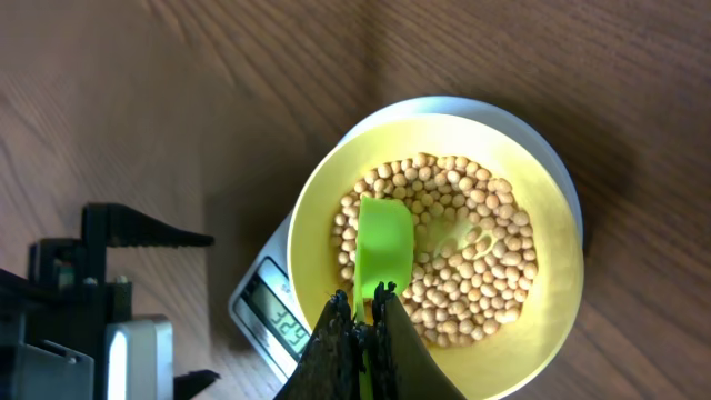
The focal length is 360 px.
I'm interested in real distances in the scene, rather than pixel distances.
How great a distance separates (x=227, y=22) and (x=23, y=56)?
302 mm

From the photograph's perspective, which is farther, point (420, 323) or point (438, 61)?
point (438, 61)

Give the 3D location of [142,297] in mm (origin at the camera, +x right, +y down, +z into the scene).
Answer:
(-187, 89, 321)

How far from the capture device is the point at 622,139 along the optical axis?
194 mm

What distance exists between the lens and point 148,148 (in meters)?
0.330

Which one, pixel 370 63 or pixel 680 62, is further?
pixel 370 63

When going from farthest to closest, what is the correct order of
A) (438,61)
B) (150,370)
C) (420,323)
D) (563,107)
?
(438,61)
(563,107)
(420,323)
(150,370)

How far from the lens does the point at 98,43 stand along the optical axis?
14.55 inches

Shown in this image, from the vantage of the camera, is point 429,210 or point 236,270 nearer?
point 429,210

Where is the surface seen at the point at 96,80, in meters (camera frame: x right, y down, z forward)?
(-0.263, -0.121, 0.367)

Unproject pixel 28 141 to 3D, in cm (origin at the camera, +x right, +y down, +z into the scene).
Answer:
(-36.7, -6.4, 40.5)

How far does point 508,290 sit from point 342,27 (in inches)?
8.24

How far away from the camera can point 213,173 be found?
11.77 inches

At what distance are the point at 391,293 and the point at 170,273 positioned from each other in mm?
277

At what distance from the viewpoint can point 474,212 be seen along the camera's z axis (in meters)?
0.174

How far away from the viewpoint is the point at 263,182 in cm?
27.9

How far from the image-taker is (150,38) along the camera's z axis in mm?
340

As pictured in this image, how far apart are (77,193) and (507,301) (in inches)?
16.12

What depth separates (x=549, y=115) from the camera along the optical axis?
0.208 m

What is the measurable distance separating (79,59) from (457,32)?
0.390m

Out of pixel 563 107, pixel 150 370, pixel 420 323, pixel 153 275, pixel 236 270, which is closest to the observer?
pixel 150 370

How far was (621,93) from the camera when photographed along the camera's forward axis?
0.195 meters

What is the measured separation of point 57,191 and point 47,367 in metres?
0.315
